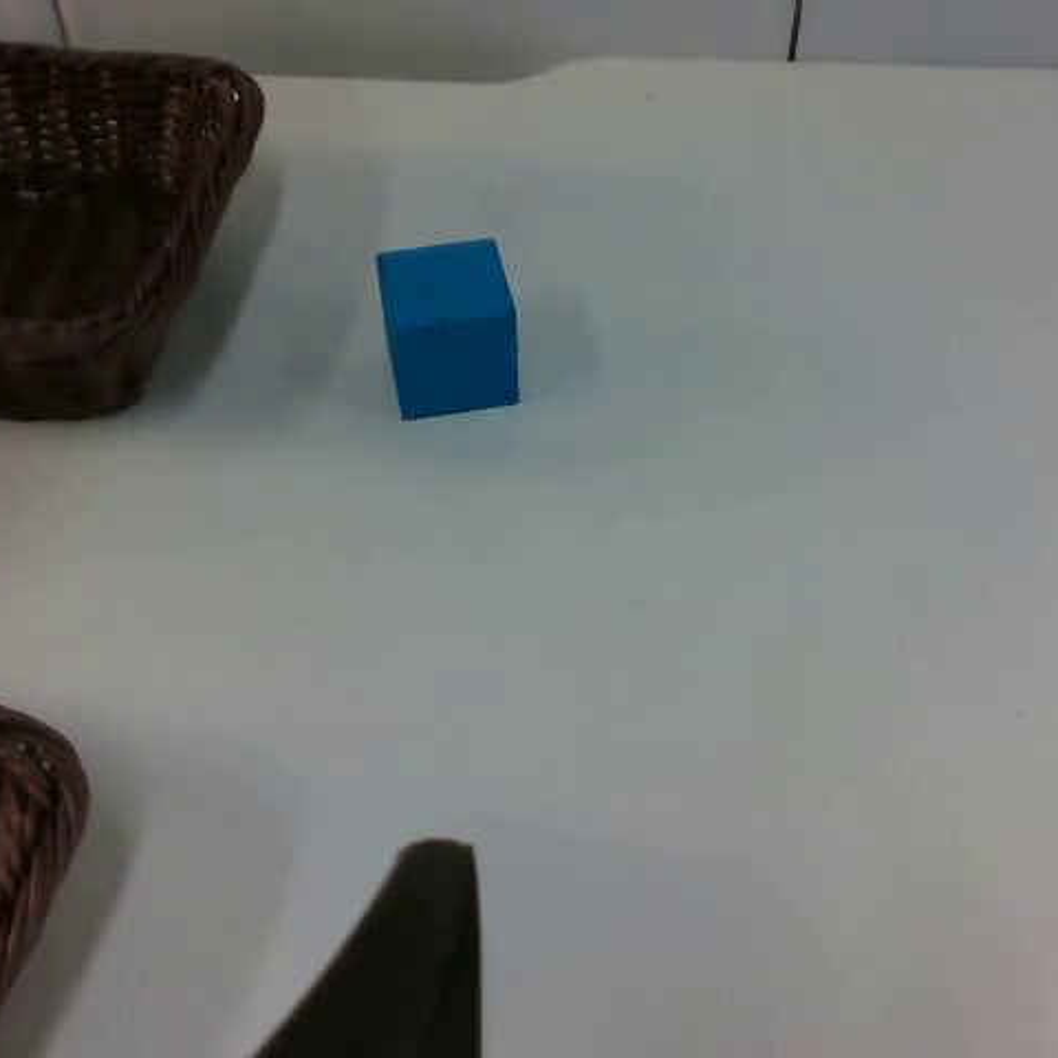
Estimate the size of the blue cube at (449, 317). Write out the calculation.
Physical span ≈ 6.6 cm
Opposite edges: (440, 245), (462, 411)
Span in the image = √((462 - 440)² + (411 - 245)²) = 167 px
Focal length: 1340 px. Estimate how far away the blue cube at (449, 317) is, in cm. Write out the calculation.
Distance from the camera = focal length · physical span / span in the image = 1340 · 6.6 / 167 = 53.0 cm
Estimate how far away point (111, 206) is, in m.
0.617
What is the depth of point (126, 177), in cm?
61.9
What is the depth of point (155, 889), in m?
0.416
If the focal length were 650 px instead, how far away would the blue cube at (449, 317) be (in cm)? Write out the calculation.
Distance from the camera = focal length · physical span / span in the image = 650 · 6.6 / 167 = 25.7 cm
